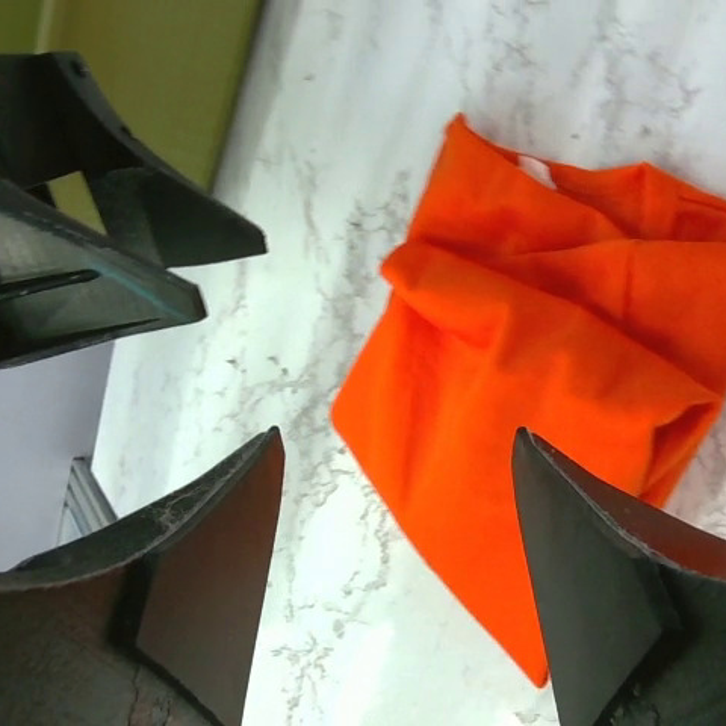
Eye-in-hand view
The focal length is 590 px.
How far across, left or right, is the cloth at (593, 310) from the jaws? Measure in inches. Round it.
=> Right by 4 in
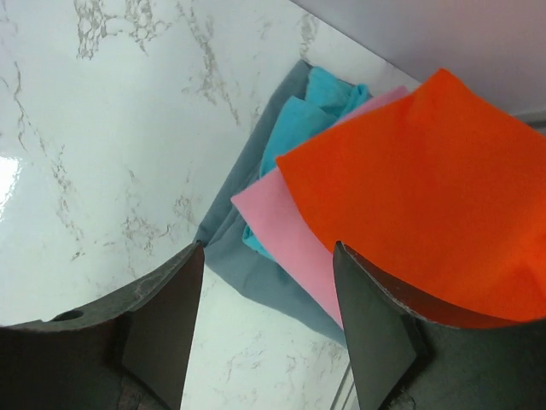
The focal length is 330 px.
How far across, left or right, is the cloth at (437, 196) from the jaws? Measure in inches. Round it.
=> Right by 5 in
